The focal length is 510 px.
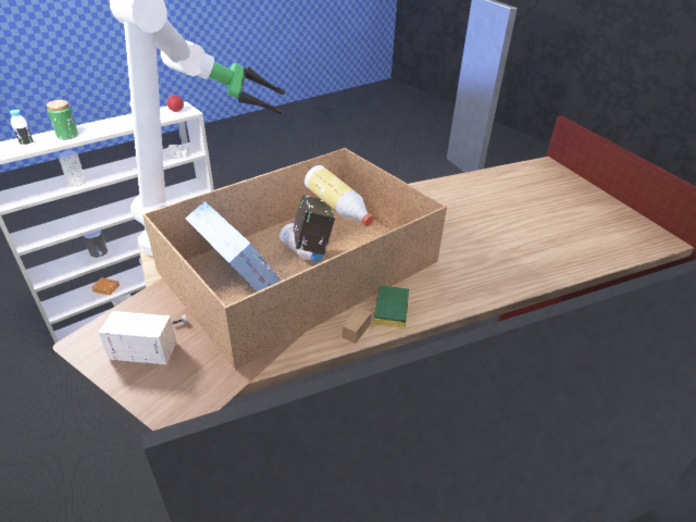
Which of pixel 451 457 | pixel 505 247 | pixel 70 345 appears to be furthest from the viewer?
pixel 505 247

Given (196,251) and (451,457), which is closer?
(451,457)

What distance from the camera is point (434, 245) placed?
1297 mm

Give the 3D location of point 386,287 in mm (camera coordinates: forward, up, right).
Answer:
(1220, -64, 92)

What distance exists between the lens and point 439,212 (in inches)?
48.71

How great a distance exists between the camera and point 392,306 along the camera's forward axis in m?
1.169

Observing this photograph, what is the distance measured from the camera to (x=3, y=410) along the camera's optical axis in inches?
80.63

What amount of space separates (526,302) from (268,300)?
25.39 inches

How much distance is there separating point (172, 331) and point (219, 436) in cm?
51.4

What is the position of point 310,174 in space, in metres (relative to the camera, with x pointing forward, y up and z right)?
(1.303, 0.220, -0.096)

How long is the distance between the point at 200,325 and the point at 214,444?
56.1 centimetres

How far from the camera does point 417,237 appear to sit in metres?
1.228

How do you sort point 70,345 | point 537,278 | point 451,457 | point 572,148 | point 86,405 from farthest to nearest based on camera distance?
point 86,405
point 572,148
point 537,278
point 70,345
point 451,457

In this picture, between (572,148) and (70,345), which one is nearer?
(70,345)

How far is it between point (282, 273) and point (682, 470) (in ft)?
4.711

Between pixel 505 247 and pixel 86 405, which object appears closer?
pixel 505 247

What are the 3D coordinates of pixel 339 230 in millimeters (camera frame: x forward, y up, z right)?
(1448, 88, -23)

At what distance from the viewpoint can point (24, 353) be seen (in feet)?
7.489

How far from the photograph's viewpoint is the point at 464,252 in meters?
1.384

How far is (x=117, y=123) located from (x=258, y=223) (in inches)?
39.36

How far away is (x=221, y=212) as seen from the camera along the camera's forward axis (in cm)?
131.7

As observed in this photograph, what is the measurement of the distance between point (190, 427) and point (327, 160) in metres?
1.008

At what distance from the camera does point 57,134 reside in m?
1.874
